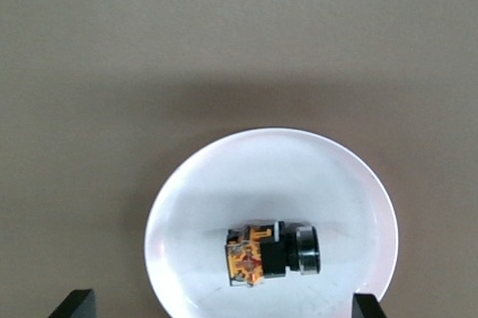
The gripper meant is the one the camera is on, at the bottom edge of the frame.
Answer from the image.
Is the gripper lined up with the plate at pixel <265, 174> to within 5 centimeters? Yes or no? yes
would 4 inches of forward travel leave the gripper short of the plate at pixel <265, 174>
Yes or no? yes
